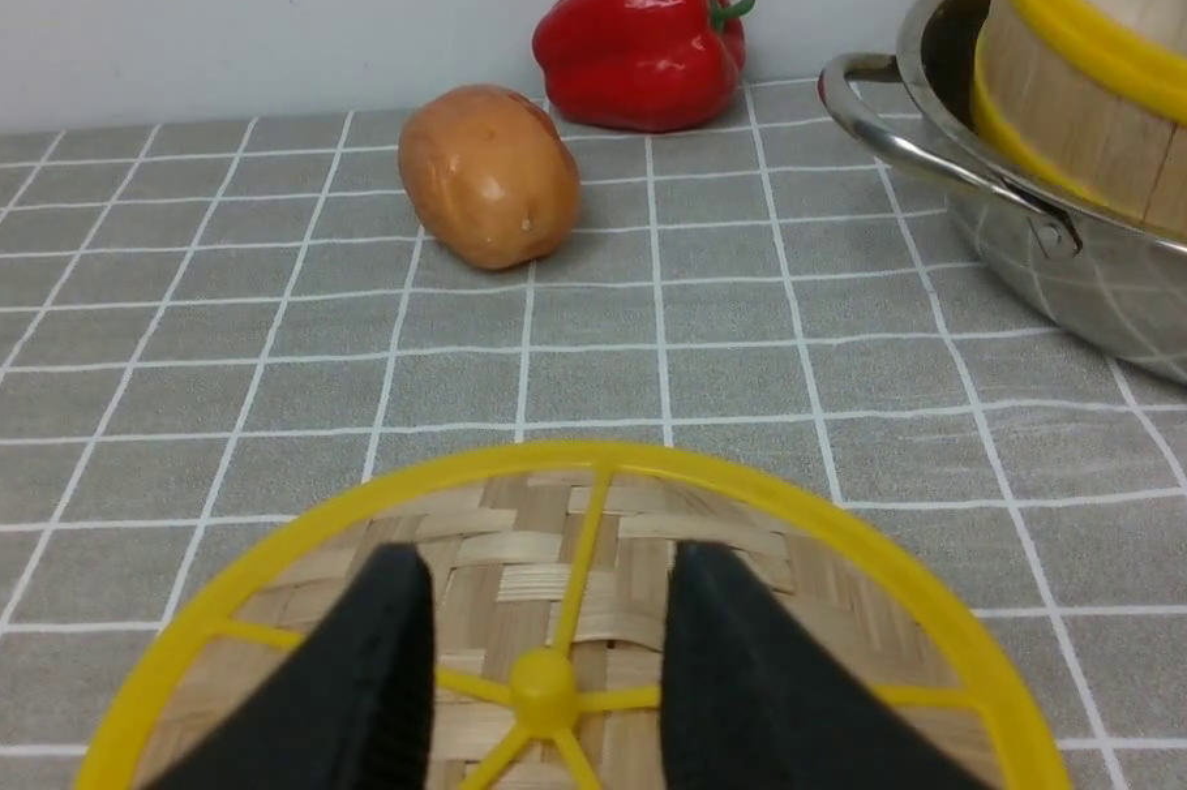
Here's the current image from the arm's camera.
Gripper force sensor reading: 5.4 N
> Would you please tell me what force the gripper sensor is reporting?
The gripper sensor is reporting a force of 5.4 N.
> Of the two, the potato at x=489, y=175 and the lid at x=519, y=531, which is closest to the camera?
The lid sits closer.
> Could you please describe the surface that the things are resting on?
They are resting on a grey surface with a grid of white lines.
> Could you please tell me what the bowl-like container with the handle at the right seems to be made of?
It seems to be made of shiny, silvery metal.
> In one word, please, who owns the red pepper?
Unknown
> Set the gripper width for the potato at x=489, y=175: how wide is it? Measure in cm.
5.5 cm, roughly.
